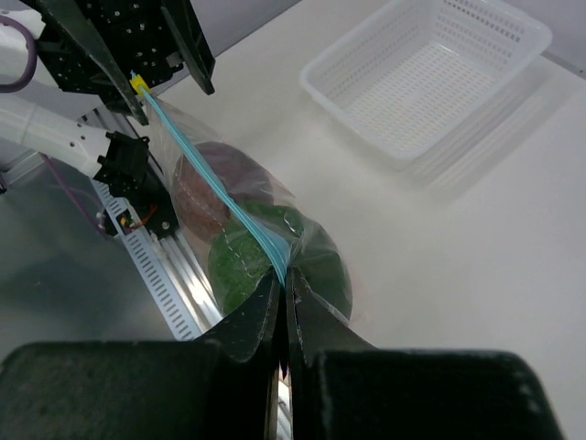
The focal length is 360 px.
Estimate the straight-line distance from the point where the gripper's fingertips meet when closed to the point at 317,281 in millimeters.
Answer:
18

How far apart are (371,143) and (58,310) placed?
0.605m

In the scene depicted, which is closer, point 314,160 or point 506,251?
point 506,251

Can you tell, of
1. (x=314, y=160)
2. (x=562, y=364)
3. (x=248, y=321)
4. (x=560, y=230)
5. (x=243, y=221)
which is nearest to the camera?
(x=248, y=321)

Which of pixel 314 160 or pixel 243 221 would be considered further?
pixel 314 160

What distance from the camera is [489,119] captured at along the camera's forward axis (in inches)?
24.89

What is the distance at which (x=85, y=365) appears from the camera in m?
0.032

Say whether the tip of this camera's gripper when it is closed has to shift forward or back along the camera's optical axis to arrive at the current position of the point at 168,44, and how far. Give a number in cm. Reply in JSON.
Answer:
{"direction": "forward", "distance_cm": 13.6}

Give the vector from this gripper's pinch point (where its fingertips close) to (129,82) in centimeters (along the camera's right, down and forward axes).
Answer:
(-12.4, -13.1, 13.0)

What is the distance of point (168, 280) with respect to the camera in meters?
0.610

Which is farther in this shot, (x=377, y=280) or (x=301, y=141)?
(x=301, y=141)

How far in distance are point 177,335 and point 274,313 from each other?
527 mm

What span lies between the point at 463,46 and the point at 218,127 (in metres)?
0.508

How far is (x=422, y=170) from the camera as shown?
2.019 ft

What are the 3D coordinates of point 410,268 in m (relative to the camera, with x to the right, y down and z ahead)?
(0.181, 0.069, 0.552)

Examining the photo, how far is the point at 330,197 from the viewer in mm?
625

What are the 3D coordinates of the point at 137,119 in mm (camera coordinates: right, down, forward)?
(-104, -69, 239)

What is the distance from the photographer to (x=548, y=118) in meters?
0.613

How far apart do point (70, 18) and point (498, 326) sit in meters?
0.579

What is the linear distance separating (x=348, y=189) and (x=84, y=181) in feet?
1.774

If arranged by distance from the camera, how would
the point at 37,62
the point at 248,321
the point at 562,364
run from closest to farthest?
the point at 248,321, the point at 37,62, the point at 562,364

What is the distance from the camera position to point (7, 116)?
0.468 metres

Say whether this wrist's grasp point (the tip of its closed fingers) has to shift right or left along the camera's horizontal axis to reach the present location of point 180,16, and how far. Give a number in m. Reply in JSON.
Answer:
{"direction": "left", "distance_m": 0.074}

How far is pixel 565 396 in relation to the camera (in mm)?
452

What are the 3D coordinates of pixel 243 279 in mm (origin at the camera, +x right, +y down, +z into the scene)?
(-22, 24, 156)

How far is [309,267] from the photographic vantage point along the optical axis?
15.3 cm

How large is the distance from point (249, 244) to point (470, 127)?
610 mm
